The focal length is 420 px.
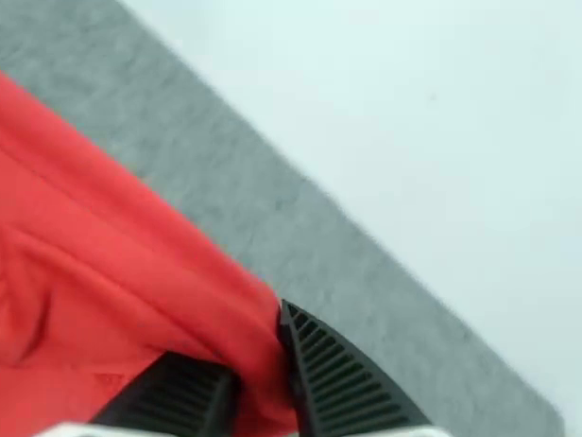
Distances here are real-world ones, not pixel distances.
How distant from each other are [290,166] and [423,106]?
121mm

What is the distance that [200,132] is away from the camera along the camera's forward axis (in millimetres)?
326

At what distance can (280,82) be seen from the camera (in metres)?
0.35

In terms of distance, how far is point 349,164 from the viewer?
379 millimetres

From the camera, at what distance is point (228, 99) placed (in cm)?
35.7

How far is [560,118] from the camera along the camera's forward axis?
28.6 cm

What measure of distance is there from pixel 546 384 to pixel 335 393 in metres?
0.45

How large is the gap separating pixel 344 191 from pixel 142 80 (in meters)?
0.19

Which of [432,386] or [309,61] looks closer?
[309,61]

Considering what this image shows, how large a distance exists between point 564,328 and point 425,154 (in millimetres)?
226

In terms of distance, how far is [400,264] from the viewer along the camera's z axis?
1.380 feet

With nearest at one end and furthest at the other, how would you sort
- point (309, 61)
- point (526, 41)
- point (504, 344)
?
point (526, 41) → point (309, 61) → point (504, 344)

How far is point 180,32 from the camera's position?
0.34m

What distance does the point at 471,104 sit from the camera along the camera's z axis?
30.2 cm

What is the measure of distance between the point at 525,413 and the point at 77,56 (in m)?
0.51

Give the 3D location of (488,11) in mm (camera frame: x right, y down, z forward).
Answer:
(122, -127, 263)

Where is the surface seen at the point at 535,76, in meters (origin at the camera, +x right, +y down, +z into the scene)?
(0.158, -0.092, 0.275)

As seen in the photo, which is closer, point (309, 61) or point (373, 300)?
point (309, 61)

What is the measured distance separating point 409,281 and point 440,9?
0.25 meters

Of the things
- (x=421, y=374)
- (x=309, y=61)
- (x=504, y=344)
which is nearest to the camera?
(x=309, y=61)

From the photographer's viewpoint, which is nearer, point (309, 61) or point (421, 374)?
point (309, 61)

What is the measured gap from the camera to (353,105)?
33.9 cm

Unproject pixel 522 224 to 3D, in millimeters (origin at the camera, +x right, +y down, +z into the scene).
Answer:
(193, 5, 352)
